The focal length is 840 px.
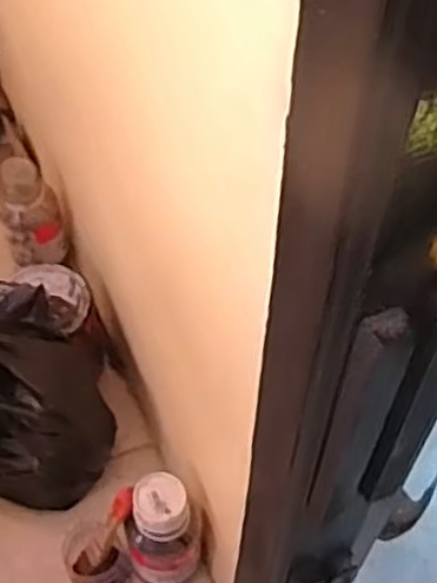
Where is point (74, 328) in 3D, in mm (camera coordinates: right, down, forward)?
(-155, 40, 898)

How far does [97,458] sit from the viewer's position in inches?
34.31

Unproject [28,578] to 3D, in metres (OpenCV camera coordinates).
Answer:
(-0.195, 0.295, 0.825)

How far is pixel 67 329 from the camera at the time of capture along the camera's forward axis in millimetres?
895

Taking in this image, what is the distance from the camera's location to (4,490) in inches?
34.61

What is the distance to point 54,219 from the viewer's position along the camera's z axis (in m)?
1.020

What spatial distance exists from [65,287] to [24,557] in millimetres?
295

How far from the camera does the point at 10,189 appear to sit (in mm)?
952

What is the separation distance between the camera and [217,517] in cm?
84.7

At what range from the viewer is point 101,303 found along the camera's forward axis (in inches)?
39.38

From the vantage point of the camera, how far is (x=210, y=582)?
0.848 meters

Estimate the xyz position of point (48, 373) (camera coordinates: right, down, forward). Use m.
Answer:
(-0.173, 0.084, 0.840)

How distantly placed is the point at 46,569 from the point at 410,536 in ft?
1.253

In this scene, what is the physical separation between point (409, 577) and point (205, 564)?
207 mm

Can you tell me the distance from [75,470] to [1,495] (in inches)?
3.93

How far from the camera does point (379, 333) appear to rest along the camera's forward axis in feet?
1.116
